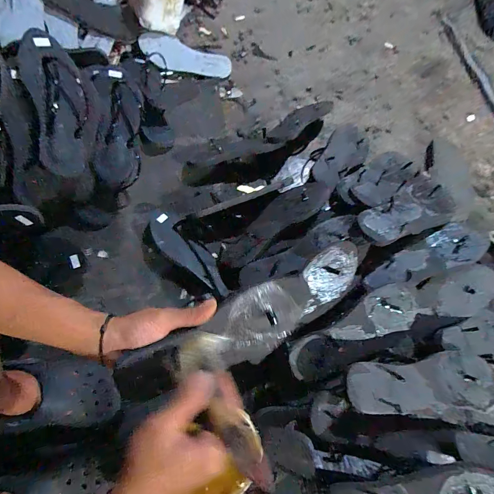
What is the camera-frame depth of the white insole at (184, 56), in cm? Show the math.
Edge pixels: (138, 41), (230, 75)
Real size parallel to the image plane ≈ 25.7 cm
Size in the image = √((230 − 138)² + (75 − 41)²) = 98 px
Focal length ≈ 300 px
Distance from the camera = focal length × real size / size in the image = 300 × 25.7 / 98 = 78.7 cm
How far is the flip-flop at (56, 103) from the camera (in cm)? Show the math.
Edge pixels: (37, 29), (73, 179)
Real size parallel to the image plane ≈ 28.7 cm
Size in the image = √((73 − 37)² + (179 − 29)²) = 154 px
Distance from the camera = focal length × real size / size in the image = 300 × 28.7 / 154 = 55.9 cm
